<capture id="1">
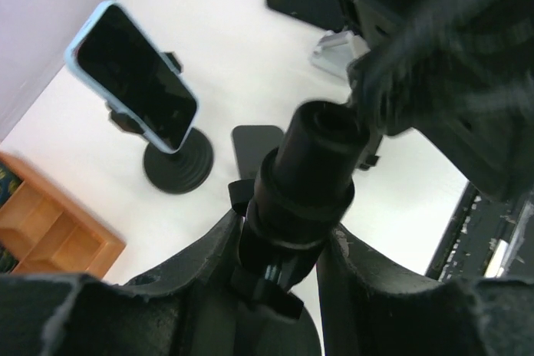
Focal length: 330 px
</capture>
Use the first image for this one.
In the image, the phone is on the left.
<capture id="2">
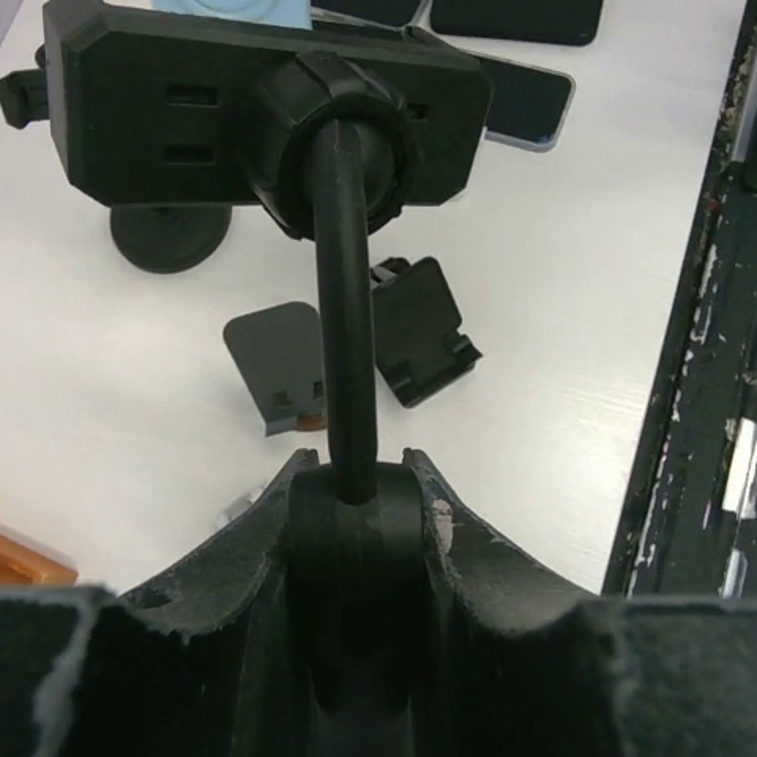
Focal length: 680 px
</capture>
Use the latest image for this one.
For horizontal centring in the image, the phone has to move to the left.
